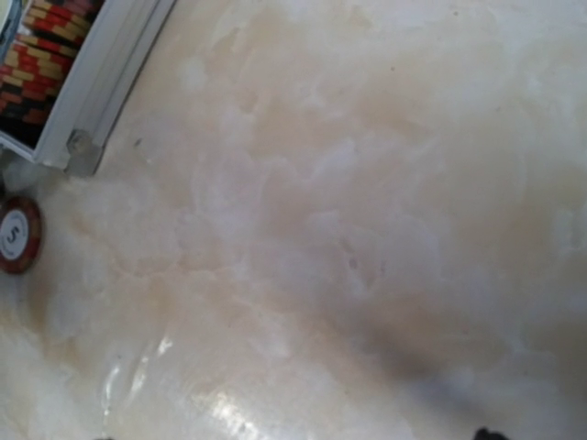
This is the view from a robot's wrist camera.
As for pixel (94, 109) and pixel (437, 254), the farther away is pixel (94, 109).
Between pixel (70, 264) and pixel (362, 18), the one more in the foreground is pixel (362, 18).
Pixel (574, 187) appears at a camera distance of 5.1 inches.
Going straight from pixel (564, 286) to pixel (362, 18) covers 4.5 inches.
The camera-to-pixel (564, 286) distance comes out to 5.0 inches.
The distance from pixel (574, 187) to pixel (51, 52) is 8.0 inches.
